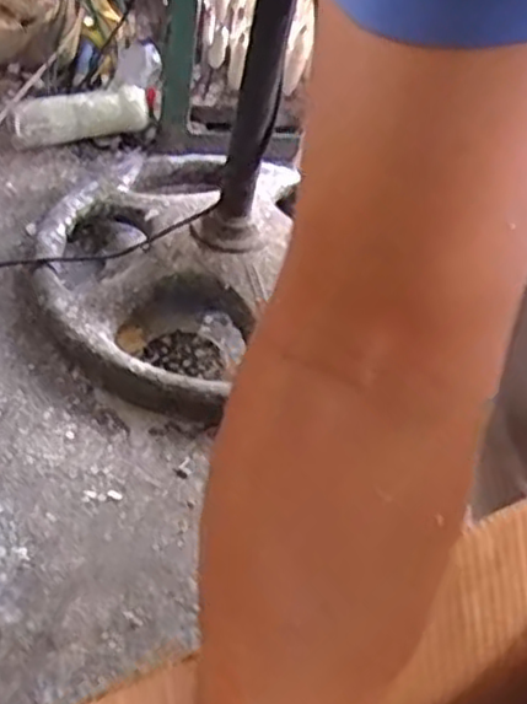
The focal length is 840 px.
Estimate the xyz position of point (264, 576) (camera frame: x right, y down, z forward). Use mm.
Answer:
(0, 79, 302)

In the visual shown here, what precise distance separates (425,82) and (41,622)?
0.59 meters

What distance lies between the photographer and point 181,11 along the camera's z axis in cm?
108.4

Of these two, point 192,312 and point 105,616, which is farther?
point 192,312

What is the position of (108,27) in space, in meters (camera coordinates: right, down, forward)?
(-0.276, -0.580, 1.445)

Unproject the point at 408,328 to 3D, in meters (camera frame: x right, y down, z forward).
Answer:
(0.046, -0.008, 0.276)

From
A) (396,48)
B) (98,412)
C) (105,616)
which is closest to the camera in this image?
(396,48)

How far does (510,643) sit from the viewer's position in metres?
0.47

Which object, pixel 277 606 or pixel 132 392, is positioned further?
pixel 132 392

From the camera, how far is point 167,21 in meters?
1.08

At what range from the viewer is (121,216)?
3.361 ft

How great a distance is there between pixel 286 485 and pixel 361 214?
9.9 centimetres

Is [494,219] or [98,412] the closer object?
[494,219]

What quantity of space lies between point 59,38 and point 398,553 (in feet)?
3.70

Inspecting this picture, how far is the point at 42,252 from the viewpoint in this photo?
3.159 feet

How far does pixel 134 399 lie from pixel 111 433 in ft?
0.16

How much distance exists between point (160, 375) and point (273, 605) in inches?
22.49

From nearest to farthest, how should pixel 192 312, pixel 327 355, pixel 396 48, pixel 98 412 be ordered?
pixel 396 48
pixel 327 355
pixel 98 412
pixel 192 312

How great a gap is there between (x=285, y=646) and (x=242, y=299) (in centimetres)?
65.4

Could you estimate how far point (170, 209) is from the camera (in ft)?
3.27

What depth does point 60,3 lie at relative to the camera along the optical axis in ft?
4.01

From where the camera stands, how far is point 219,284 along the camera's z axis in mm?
949

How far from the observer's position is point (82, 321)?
0.90 m
